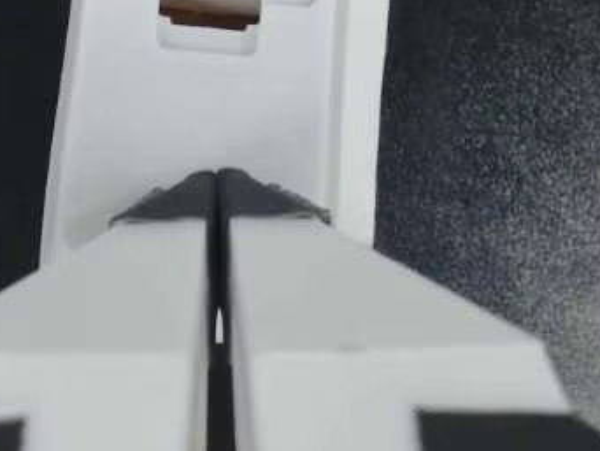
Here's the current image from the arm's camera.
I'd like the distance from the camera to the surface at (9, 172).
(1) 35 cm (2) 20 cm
(2) 20 cm
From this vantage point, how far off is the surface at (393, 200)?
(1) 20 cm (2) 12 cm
(1) 20 cm
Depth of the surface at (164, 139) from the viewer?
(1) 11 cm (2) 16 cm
(2) 16 cm
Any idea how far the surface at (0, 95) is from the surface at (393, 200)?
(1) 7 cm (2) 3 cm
(1) 7 cm
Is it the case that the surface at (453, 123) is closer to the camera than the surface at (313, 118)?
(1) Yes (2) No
(2) No
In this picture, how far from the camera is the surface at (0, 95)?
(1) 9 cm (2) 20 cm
(2) 20 cm
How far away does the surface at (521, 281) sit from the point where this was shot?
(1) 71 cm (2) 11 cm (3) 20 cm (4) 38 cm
(3) 20 cm
